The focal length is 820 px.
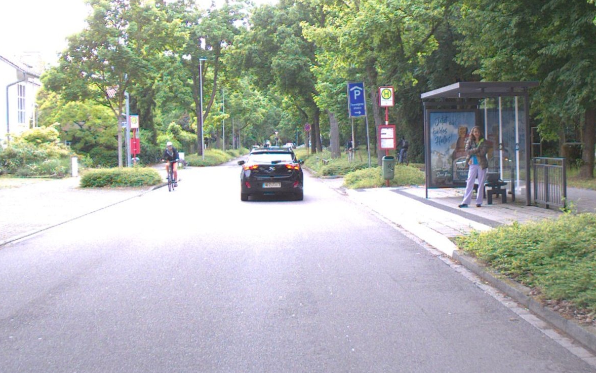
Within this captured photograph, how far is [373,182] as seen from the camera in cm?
2648

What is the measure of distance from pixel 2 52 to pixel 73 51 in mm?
19675

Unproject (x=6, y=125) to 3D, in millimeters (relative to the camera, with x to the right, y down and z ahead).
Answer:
(-15958, -3229, 46100)

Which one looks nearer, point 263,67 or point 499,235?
point 499,235

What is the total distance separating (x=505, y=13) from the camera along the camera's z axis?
2473 cm

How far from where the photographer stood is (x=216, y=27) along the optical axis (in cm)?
6755

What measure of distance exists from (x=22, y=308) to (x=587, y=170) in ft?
67.4

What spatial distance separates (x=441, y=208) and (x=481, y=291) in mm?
8187

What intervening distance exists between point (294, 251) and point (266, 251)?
414mm

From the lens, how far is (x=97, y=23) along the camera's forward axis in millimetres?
35238

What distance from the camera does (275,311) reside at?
772 cm

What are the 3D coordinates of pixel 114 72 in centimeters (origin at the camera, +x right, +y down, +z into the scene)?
(-746, -443, 3375)

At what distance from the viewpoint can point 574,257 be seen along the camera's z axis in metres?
7.61

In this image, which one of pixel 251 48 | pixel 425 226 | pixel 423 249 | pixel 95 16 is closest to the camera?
pixel 423 249

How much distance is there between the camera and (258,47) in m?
51.0

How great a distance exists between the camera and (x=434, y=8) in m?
25.7

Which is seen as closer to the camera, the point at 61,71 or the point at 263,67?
the point at 61,71

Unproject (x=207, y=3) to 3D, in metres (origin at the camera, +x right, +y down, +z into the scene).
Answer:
(-7.44, -14.40, 67.58)

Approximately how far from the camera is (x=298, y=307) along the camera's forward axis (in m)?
7.99

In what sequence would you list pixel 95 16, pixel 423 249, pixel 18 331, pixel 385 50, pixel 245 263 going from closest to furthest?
pixel 18 331, pixel 245 263, pixel 423 249, pixel 385 50, pixel 95 16

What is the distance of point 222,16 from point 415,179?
1767 inches

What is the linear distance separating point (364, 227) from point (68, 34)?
946 inches

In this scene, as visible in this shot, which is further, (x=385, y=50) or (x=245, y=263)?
(x=385, y=50)
